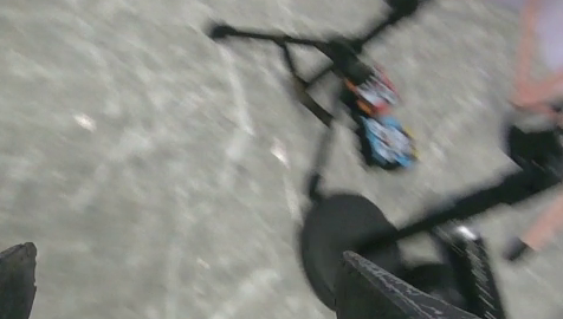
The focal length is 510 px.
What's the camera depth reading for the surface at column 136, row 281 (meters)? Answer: About 0.337m.
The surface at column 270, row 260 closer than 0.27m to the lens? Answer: No.
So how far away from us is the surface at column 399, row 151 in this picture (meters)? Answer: About 0.544m.
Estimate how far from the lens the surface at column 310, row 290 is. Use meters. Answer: About 0.427m.
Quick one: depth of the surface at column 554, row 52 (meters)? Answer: About 0.942m.
